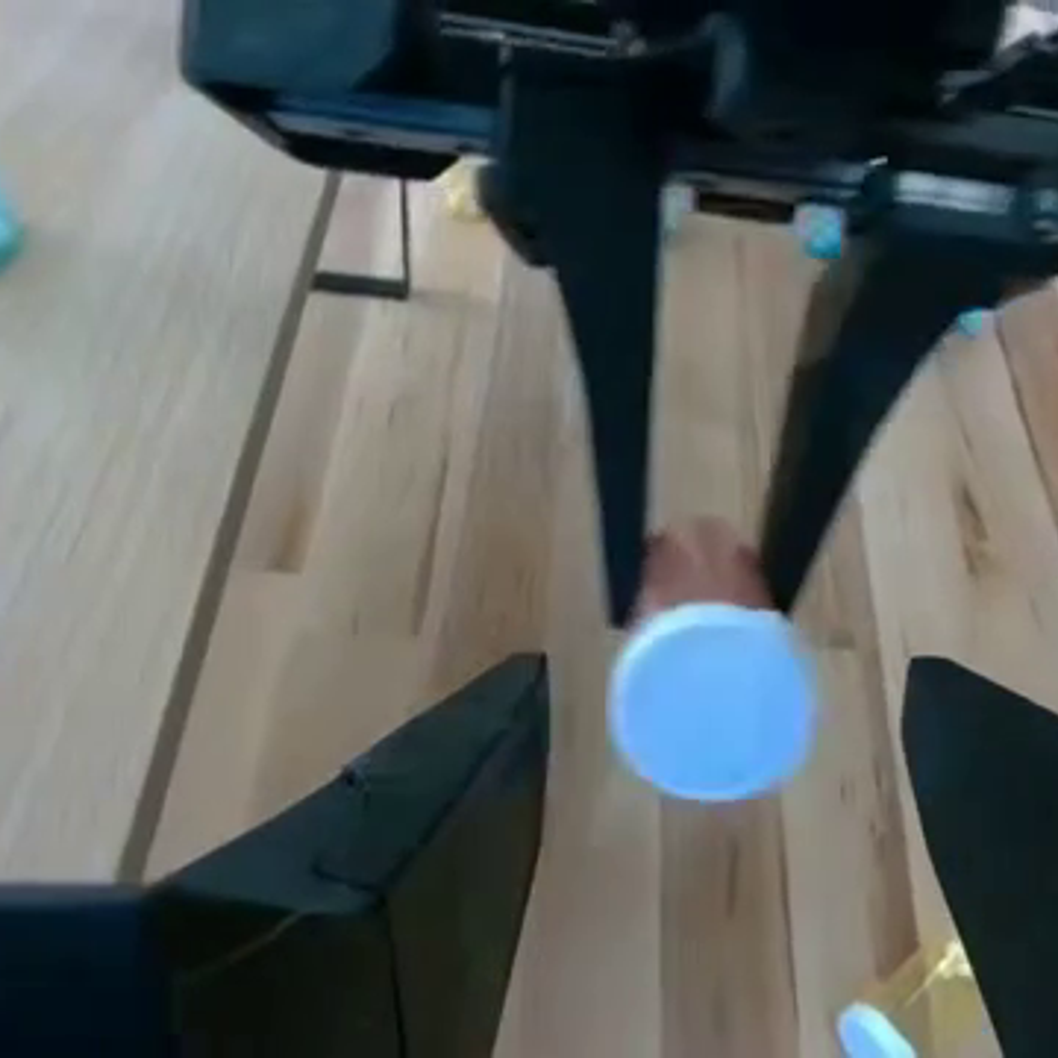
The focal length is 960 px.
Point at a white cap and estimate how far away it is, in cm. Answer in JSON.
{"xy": [715, 674], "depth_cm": 12.3}
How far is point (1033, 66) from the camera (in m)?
0.164
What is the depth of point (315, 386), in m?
0.395
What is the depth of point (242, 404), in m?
0.208
